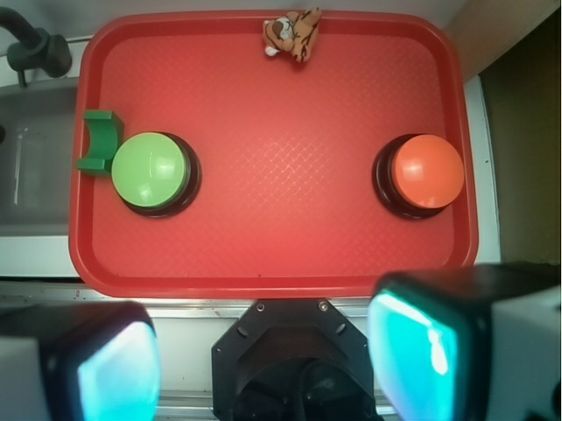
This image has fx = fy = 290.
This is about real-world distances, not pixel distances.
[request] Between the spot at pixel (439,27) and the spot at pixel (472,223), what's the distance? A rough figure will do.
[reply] 0.23 m
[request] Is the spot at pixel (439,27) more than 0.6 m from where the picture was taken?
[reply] No
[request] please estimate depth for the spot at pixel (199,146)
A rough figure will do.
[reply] 0.30 m
